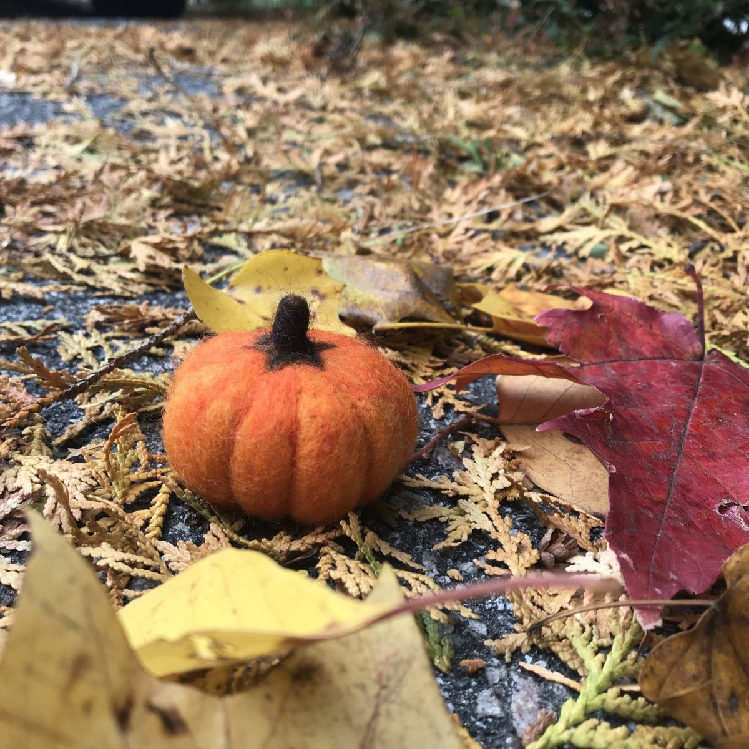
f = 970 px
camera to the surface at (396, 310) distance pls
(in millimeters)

260 millimetres

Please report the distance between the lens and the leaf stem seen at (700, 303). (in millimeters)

242 millimetres

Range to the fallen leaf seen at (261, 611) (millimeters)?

139 millimetres

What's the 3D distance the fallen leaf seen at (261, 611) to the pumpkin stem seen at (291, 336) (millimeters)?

76 millimetres

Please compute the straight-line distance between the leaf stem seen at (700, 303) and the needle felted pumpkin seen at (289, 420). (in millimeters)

113 millimetres

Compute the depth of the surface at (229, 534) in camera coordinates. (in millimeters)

205 millimetres

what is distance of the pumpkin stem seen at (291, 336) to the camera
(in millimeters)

202 millimetres

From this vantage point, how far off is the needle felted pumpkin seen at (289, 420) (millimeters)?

193 millimetres

